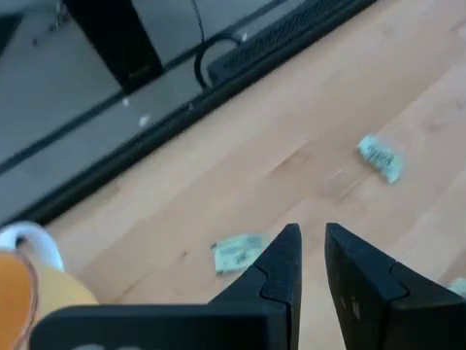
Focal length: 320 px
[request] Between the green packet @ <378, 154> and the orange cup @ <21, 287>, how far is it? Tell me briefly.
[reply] Looks like 0.315 m.
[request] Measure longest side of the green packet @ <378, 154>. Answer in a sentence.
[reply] I'd put the green packet @ <378, 154> at 0.055 m.
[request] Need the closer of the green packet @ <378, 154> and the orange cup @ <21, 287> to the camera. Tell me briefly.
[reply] Going with the orange cup.
